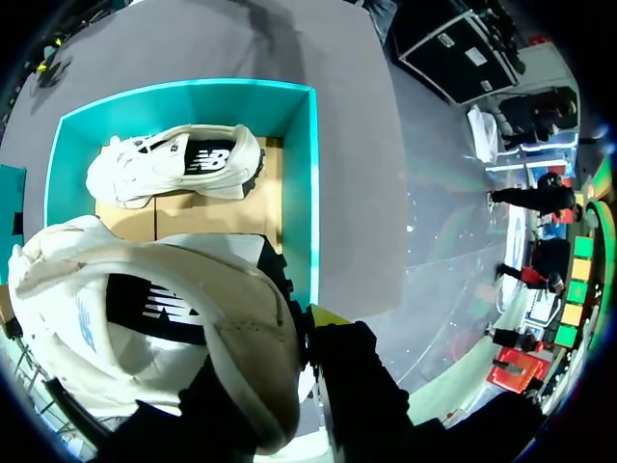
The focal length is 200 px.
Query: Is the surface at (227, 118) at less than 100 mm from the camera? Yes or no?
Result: No
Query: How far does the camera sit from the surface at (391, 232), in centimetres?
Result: The depth is 40.6 cm.
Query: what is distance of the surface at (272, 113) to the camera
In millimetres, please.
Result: I'd estimate 237 mm.
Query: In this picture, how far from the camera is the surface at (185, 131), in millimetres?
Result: About 196 mm from the camera.
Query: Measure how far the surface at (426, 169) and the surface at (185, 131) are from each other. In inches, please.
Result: Somewhere around 70.9 in.
